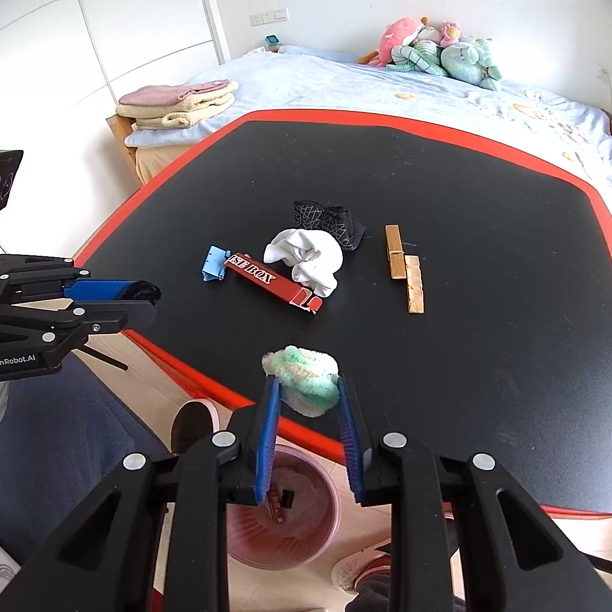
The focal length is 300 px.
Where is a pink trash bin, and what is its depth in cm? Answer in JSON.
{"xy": [256, 541], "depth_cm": 40.8}
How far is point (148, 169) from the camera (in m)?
0.883
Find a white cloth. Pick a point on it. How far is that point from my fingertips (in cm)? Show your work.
Where the fingertips would meet: pixel (309, 393), depth ≈ 12.9 cm
White cloth: pixel (312, 252), depth ≈ 21.6 cm
Forward = object depth - fingertip depth = 21.6 - 12.9 = 8.7 cm
Right of the fingertips ≈ 0.3 cm
Down from the fingertips ≈ -8.0 cm
Straight-line distance = √(forward² + right² + down²) = √(8.7² + 0.3² + (-8.0)²) = 11.8 cm
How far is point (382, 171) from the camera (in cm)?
33.0
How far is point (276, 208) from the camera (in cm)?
30.9
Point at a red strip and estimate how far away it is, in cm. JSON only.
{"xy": [486, 146], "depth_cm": 36.1}
